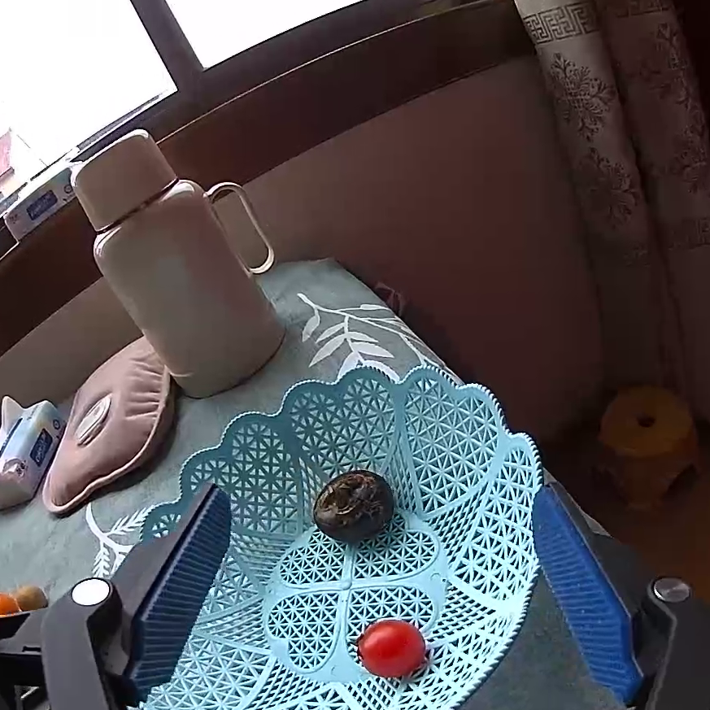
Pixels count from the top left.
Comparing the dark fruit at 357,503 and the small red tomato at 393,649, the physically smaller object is the small red tomato.
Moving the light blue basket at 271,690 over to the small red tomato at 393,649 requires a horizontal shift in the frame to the right.
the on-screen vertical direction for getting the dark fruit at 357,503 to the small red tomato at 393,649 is down
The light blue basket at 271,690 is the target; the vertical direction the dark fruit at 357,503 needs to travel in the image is down.
